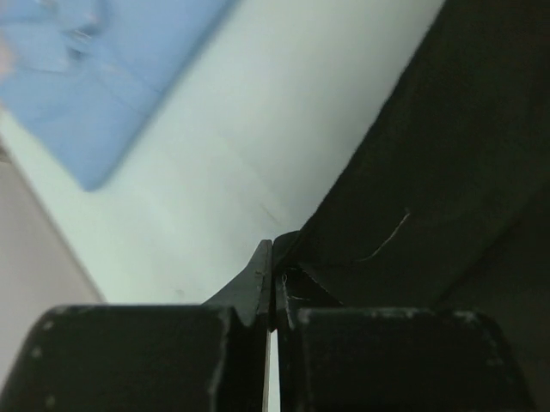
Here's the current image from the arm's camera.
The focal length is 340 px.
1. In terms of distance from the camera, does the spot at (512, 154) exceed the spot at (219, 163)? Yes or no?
no
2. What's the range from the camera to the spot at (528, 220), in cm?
Approximately 22.2 cm.
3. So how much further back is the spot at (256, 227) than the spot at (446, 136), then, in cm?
Approximately 8.3 cm.
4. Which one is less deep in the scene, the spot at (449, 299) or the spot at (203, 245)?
The spot at (449, 299).
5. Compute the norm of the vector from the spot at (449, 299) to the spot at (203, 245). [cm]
Somewhere around 22.0 cm.
